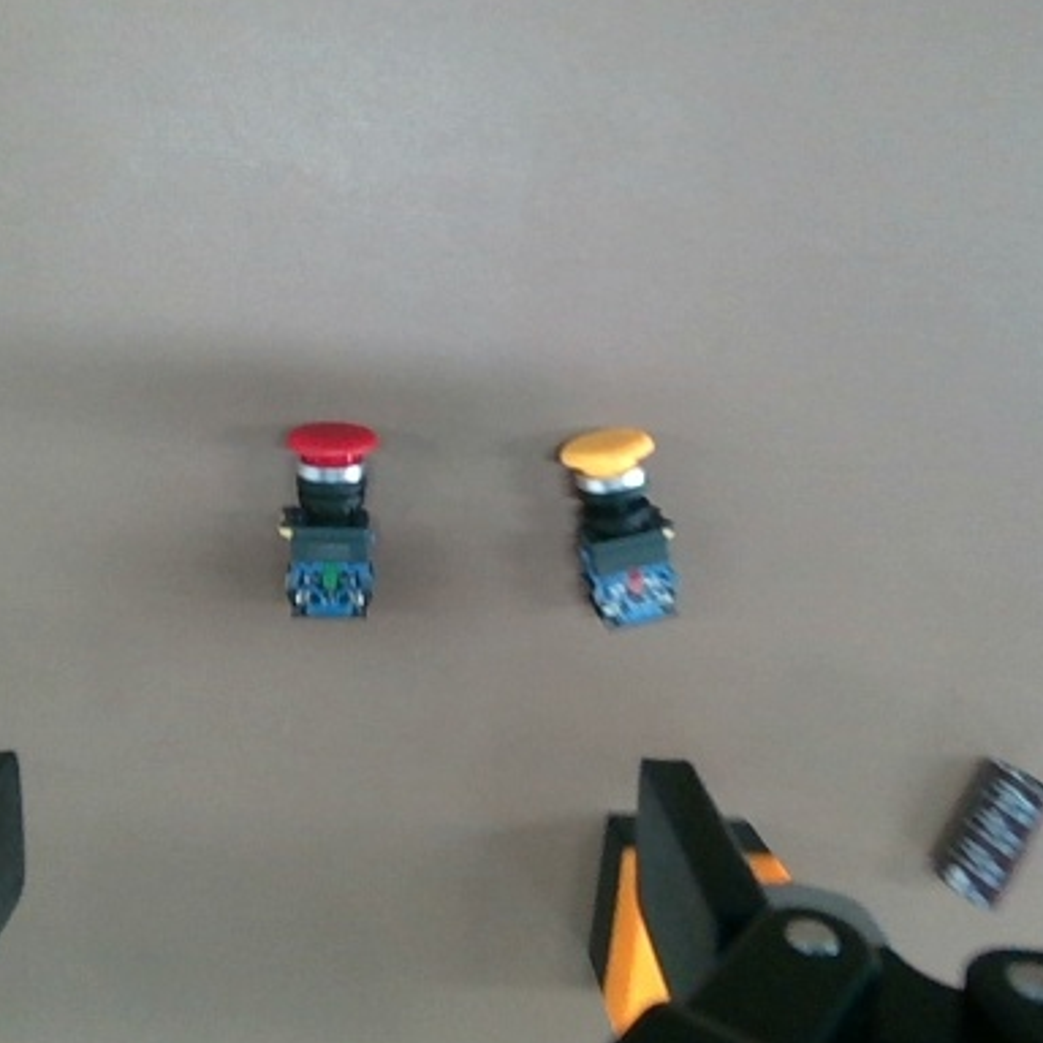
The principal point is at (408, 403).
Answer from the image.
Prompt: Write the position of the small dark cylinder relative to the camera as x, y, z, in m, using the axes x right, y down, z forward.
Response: [0.273, 0.198, 0.484]

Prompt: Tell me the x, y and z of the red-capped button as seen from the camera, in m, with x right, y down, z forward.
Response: [-0.033, 0.049, 0.440]

